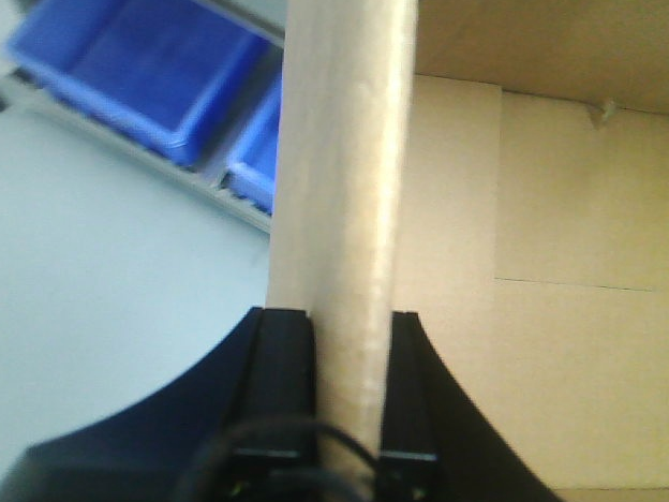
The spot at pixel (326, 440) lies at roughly 74mm from the camera.
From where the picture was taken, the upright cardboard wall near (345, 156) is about 100mm away.
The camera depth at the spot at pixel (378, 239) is 89mm.
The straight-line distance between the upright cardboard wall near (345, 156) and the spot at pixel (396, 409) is 47mm.
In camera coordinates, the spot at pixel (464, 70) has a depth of 325mm.
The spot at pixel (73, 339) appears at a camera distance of 980mm.
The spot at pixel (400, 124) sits 92mm from the camera.
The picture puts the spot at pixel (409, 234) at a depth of 328mm.
